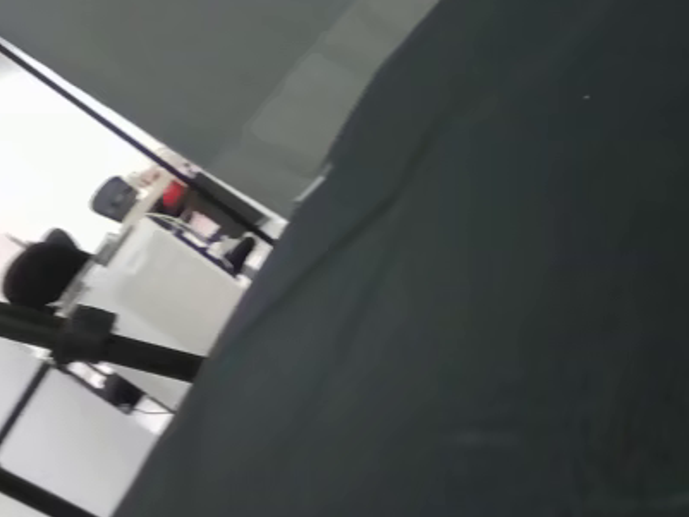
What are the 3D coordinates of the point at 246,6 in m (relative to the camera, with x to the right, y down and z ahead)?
(-0.170, -0.439, 1.807)

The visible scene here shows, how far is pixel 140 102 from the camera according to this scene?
2.02 m

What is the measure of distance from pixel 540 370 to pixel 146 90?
5.979 ft

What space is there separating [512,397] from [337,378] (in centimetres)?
14.4

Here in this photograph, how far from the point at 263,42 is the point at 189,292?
0.75 metres

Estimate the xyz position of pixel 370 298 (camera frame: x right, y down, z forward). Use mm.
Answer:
(11, 16, 429)

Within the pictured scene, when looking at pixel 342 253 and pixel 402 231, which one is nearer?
pixel 402 231

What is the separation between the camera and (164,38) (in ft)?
6.20

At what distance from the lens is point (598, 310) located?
0.25 metres

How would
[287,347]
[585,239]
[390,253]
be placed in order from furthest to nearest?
[287,347] → [390,253] → [585,239]

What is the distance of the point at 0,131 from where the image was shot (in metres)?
5.84

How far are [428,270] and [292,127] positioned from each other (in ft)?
5.42

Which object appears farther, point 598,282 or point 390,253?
point 390,253

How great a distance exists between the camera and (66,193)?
230.54 inches

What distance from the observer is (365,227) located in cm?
52.2

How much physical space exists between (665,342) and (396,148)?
0.38m

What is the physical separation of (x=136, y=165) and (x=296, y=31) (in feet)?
13.55

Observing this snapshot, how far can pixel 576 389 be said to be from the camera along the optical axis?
235mm

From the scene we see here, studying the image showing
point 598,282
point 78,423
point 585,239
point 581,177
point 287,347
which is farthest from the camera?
point 78,423

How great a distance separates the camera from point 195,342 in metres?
2.37

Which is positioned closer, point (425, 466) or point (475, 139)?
point (425, 466)

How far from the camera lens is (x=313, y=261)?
57.9 centimetres

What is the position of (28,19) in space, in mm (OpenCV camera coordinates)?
(-574, -435, 1899)
